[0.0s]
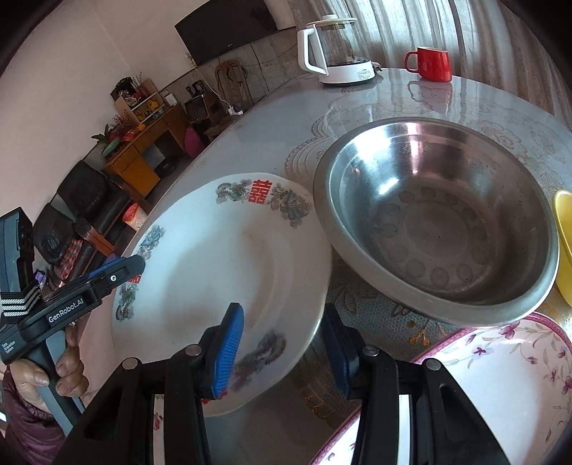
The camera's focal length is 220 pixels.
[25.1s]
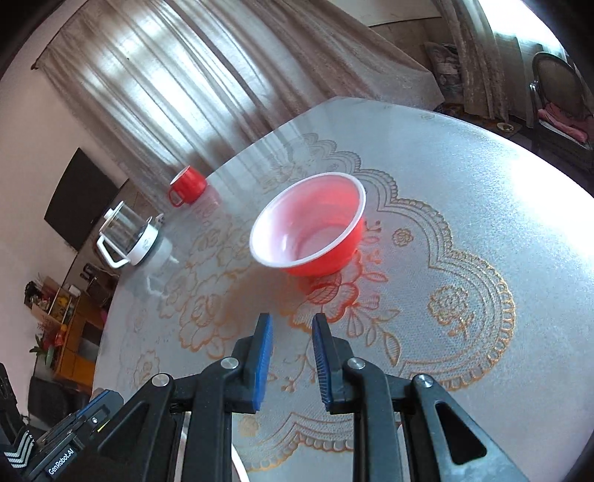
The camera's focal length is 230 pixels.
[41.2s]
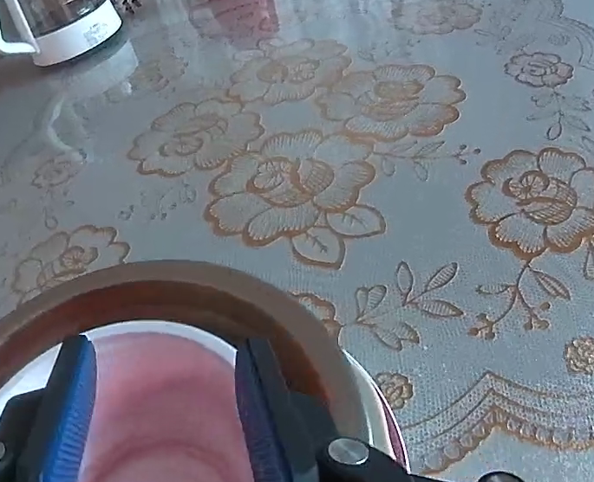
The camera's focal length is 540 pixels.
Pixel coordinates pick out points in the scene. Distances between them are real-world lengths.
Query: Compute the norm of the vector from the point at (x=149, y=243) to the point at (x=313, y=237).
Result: 106 millimeters.
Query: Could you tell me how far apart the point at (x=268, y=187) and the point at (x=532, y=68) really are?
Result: 231 millimeters.
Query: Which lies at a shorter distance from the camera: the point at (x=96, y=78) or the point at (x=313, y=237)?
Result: The point at (x=313, y=237).
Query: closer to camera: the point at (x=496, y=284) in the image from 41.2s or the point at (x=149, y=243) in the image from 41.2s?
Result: The point at (x=496, y=284) in the image from 41.2s.
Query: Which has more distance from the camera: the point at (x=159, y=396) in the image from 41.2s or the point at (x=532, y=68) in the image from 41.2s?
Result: The point at (x=532, y=68) in the image from 41.2s.
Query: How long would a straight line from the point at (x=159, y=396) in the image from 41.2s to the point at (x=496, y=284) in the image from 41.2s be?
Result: 167 millimeters.
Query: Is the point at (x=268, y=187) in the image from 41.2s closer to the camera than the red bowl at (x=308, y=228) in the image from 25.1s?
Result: No.
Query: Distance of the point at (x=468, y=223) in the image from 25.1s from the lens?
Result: 160 millimeters.
